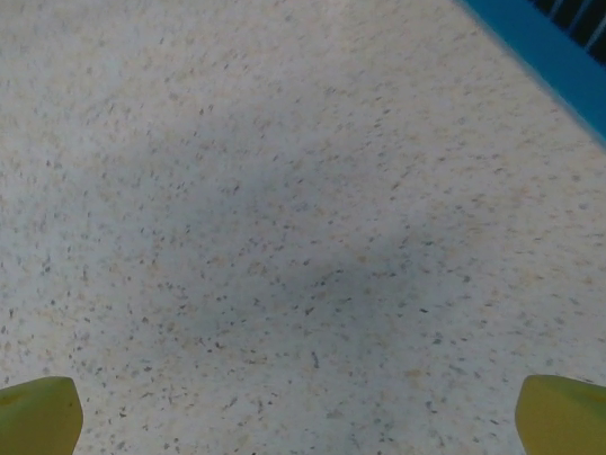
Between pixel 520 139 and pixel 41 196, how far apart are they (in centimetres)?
28.3

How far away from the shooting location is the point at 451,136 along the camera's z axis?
0.262 m

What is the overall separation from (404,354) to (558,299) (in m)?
0.080

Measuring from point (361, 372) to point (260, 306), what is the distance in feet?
0.187

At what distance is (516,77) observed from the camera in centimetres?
28.3

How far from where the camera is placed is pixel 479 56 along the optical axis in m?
0.292

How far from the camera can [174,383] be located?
202 mm

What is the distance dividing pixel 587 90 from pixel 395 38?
0.412ft

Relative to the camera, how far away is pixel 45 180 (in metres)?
0.259

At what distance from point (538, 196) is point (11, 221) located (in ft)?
0.970

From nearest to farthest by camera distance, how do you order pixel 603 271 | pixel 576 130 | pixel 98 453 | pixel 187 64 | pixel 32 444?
pixel 32 444 → pixel 98 453 → pixel 603 271 → pixel 576 130 → pixel 187 64

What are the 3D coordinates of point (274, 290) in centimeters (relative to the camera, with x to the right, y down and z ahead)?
(-1.5, 3.2, 22.2)

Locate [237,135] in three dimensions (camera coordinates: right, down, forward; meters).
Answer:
(-0.040, -0.056, 0.269)

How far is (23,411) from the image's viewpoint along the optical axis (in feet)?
0.239

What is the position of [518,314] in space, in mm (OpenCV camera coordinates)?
(103, 42, 212)

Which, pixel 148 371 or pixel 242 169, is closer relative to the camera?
pixel 148 371

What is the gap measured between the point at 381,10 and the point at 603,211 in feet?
0.643

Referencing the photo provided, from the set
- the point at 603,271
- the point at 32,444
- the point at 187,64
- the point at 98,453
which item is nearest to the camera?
the point at 32,444

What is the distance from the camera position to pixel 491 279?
0.220 m

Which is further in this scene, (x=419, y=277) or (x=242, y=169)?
(x=242, y=169)

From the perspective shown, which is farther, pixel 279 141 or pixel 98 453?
pixel 279 141

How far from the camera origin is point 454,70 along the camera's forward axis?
0.287 metres

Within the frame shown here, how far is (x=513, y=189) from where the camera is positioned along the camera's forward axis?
9.62 inches
